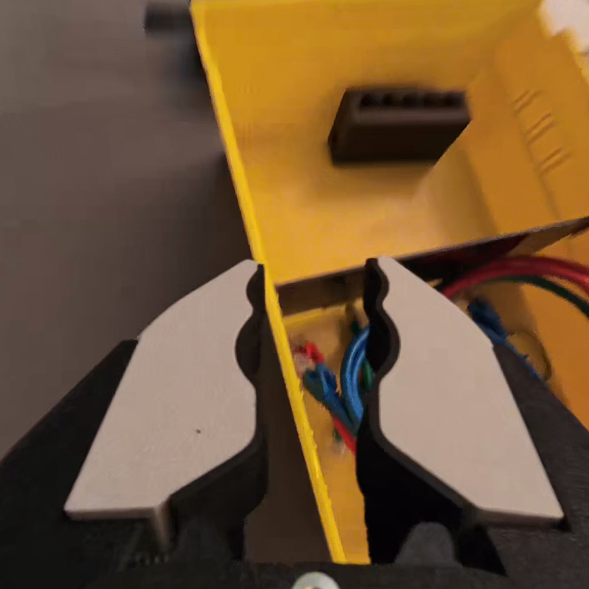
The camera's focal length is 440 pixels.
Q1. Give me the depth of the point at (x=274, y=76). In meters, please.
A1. 0.265

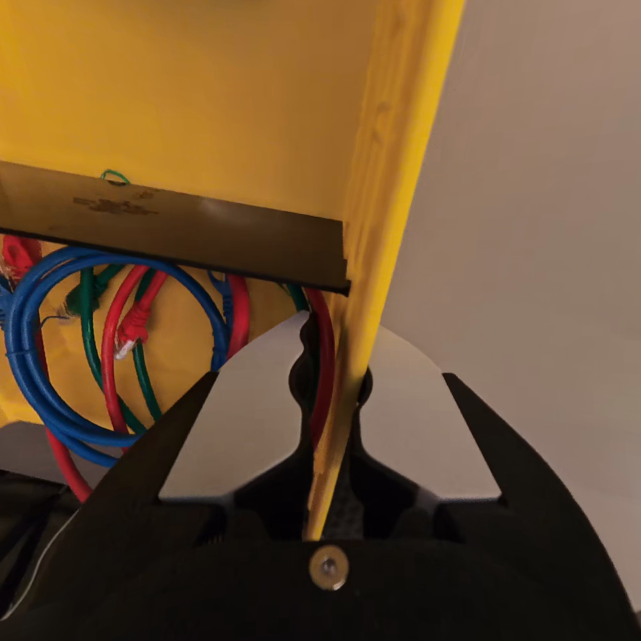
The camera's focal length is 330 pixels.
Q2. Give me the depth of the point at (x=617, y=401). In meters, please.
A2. 0.207

